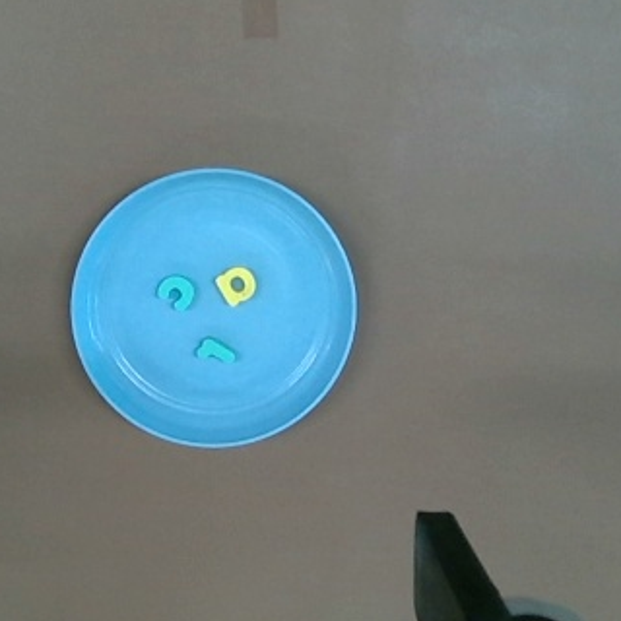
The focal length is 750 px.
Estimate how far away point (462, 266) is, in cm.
55.1
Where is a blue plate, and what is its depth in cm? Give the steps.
Position in the image: (210, 375)
Edges: (72, 308), (356, 308)
Size in pixels = 356 − 72 = 284 px
Physical size ≈ 19.9 cm
Distance from the camera = focal length × physical size / size in pixels = 750 × 19.9 / 284 = 52.6 cm
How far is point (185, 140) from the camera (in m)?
0.530
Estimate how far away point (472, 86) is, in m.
0.531
